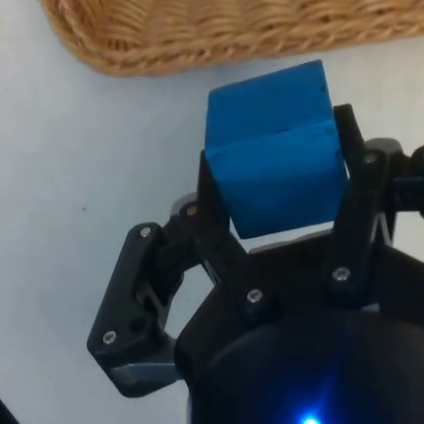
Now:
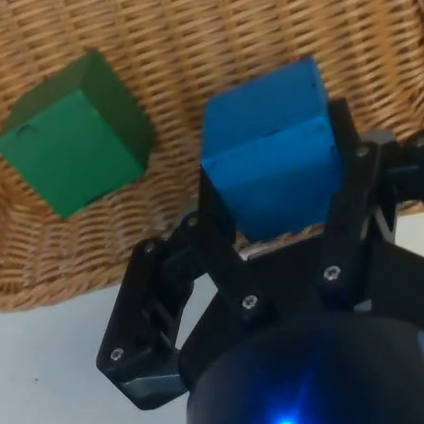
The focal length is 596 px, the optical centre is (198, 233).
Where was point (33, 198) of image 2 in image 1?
out of view
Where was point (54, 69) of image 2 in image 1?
out of view
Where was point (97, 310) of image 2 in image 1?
[173, 134]
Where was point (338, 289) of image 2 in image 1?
moved
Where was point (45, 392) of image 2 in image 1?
[89, 227]
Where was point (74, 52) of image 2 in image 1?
out of view
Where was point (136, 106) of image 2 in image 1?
out of view
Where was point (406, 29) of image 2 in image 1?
out of view
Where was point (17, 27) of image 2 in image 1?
out of view
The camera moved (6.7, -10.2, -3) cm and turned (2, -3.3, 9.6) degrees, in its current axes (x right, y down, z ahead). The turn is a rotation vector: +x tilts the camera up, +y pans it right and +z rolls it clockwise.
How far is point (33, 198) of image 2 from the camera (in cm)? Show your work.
Same point in image 1: out of view, so can't triangulate
Depth by eye ≈ 34.6 cm
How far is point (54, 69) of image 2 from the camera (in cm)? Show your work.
Same point in image 1: out of view, so can't triangulate
Depth by eye ≈ 30.1 cm
